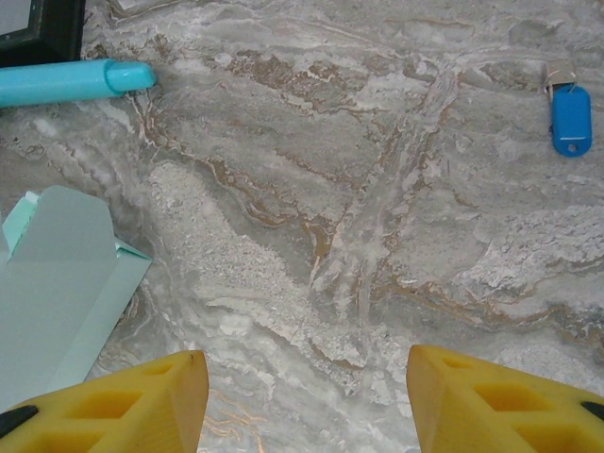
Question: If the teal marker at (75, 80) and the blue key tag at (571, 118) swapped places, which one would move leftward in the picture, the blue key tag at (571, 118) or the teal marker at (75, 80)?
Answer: the blue key tag

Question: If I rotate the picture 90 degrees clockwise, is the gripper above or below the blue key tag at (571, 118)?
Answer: above

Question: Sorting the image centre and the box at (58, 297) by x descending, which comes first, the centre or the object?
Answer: the centre

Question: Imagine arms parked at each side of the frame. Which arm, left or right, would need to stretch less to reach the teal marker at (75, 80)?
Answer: left

